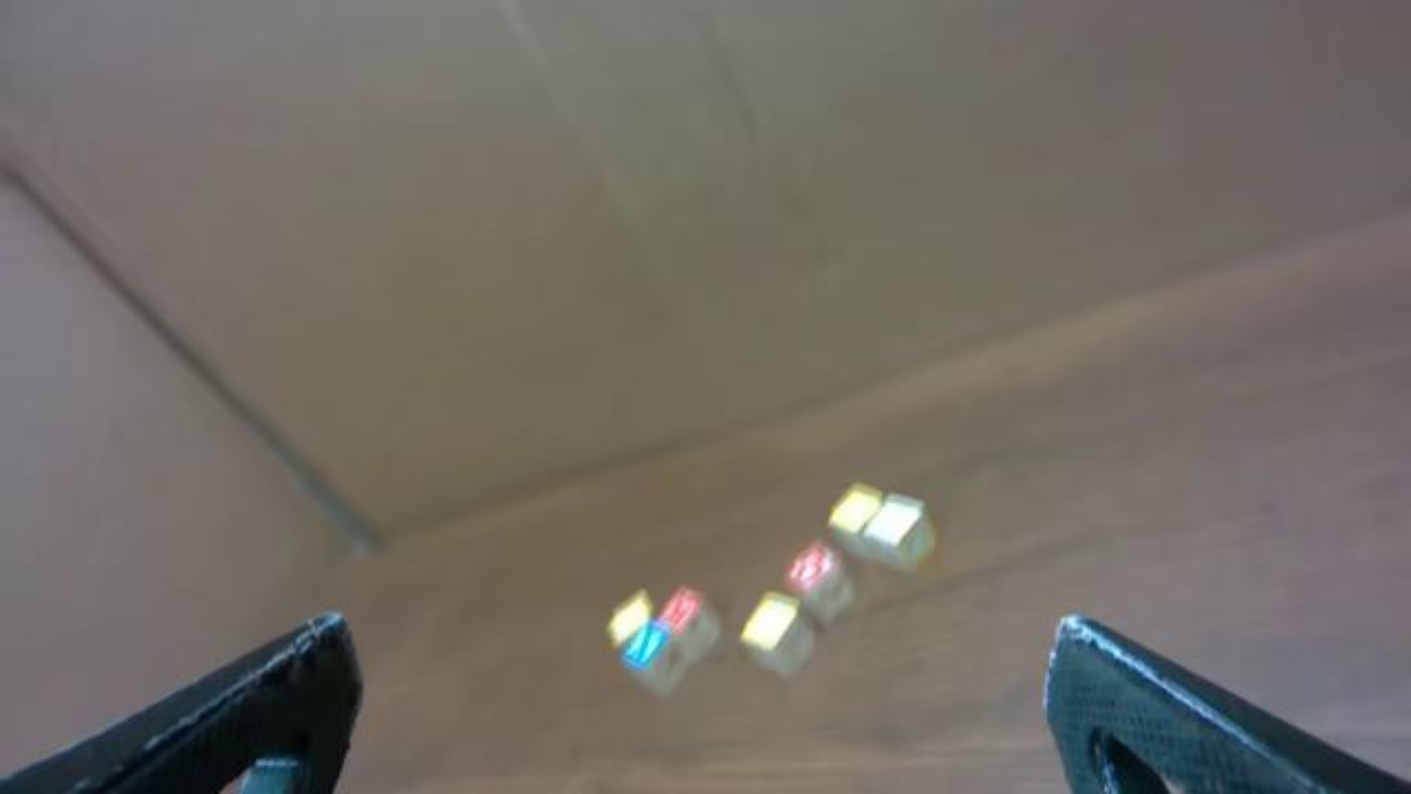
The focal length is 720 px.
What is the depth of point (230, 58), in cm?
67.4
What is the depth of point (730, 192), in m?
0.626
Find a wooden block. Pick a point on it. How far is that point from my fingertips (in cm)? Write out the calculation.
Where the fingertips would meet: pixel (697, 656), depth ≈ 9.5 cm
Wooden block: pixel (777, 636), depth ≈ 44.4 cm
Forward = object depth - fingertip depth = 44.4 - 9.5 = 34.9 cm
Right of the fingertips ≈ 4.9 cm
Down from the fingertips ≈ 11.6 cm
Distance = √(forward² + right² + down²) = √(34.9² + 4.9² + 11.6²) = 37.1 cm
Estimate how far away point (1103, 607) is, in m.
0.375
